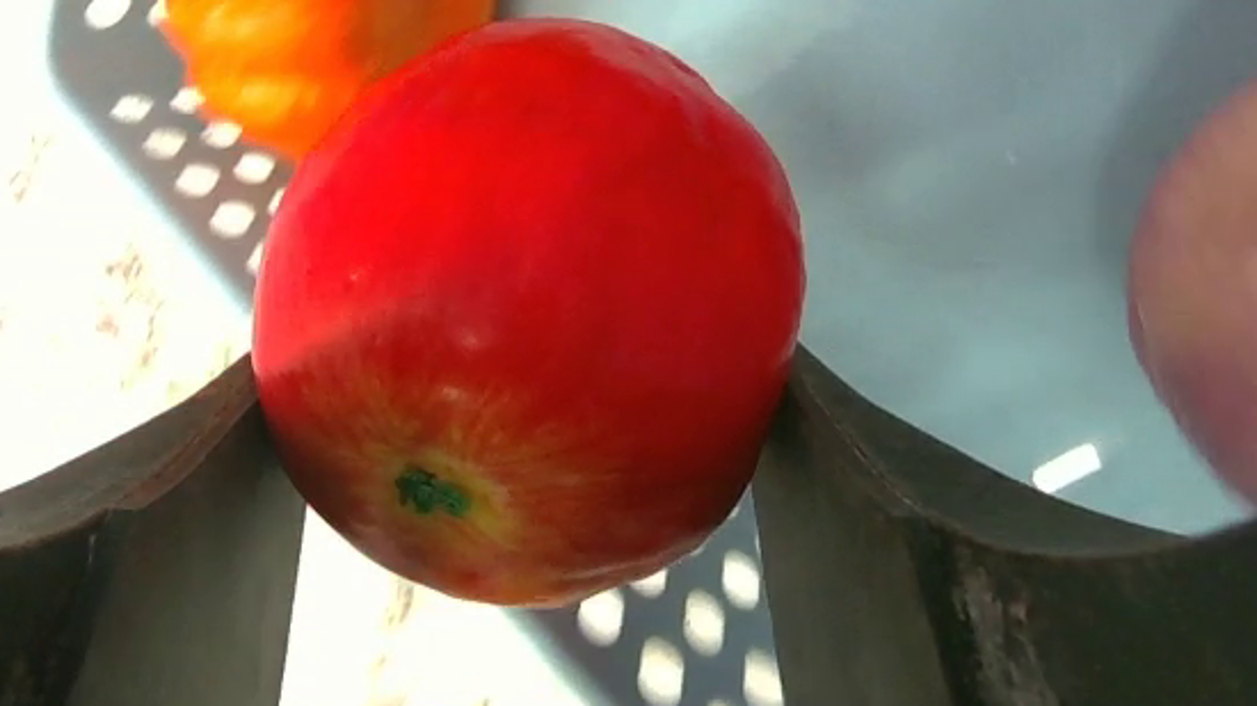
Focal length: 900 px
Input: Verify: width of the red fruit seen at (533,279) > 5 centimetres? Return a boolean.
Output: true
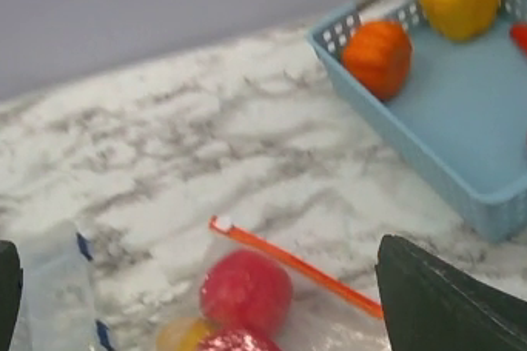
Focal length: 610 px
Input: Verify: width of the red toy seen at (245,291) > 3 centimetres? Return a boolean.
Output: true
